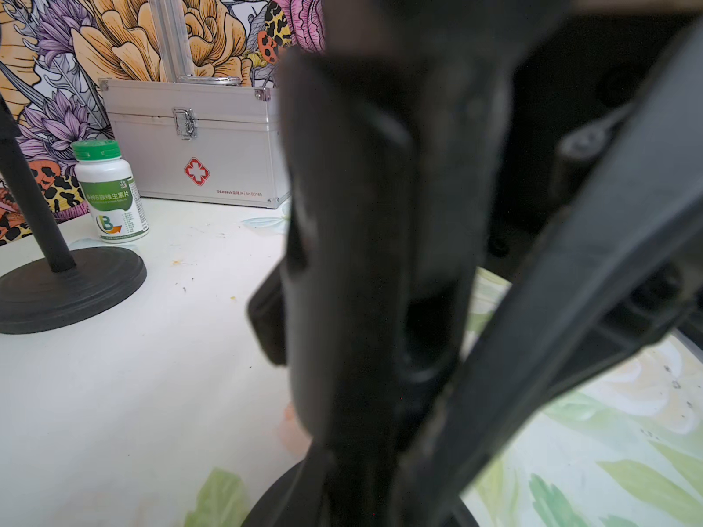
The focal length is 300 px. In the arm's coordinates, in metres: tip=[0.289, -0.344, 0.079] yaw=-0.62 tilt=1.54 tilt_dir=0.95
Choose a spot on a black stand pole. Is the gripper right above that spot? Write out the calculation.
Black stand pole: pixel (68, 286)
Spot straight below the gripper: below the picture
Gap right in the picture ≈ -0.263 m
Gap up in the picture ≈ 0.160 m
Picture right, in the arm's axes = (cos(yaw), sin(yaw)) = (cos(-0.62), sin(-0.62)) = (0.814, -0.581)
Picture up, in the arm's axes = (-sin(yaw), cos(yaw)) = (0.581, 0.814)
Move = gap right × picture right + gap up × picture up = -0.263 × (0.814, -0.581) + 0.160 × (0.581, 0.814) = (-0.121, 0.283) m
Goal = tip + move = (0.289, -0.344) + (-0.121, 0.283) = (0.168, -0.061) m
Distance to move = √((-0.121)² + 0.283²) = 0.308 m
Lined up (within 0.02 m)? 0.308 ≥ 0.02, so no
